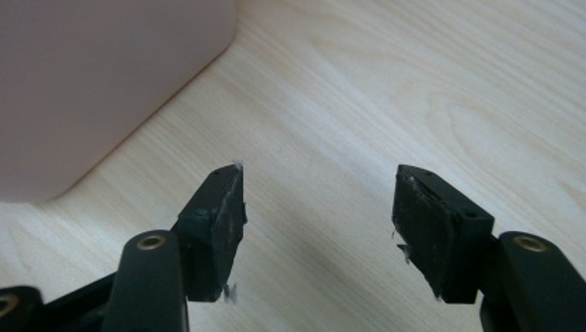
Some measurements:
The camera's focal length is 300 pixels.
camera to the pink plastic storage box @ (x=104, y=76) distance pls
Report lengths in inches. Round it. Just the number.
5
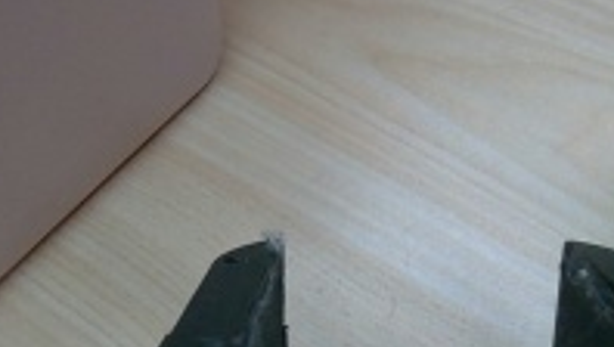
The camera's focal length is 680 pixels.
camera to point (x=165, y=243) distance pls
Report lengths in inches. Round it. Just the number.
6
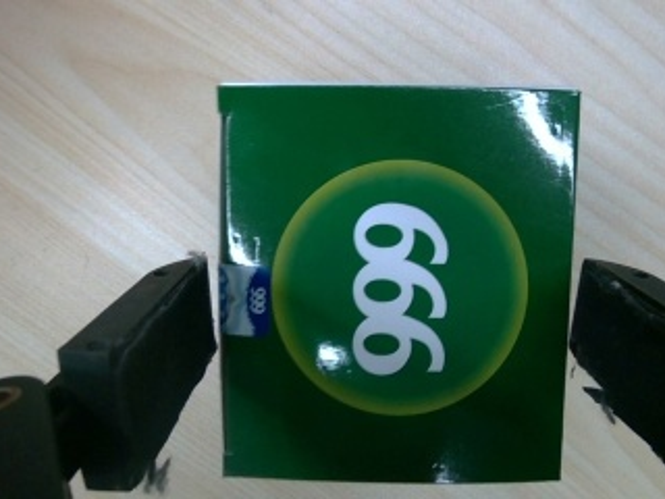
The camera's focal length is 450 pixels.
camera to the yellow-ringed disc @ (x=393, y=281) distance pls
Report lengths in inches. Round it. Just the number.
3
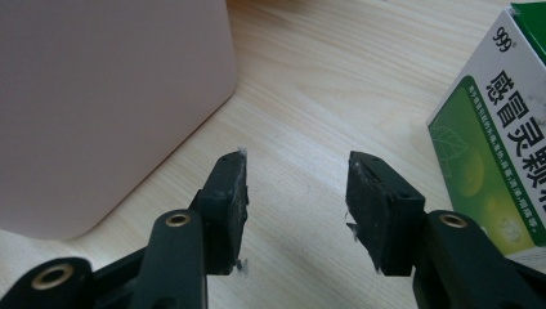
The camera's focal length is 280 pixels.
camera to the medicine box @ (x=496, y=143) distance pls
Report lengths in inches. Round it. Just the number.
5
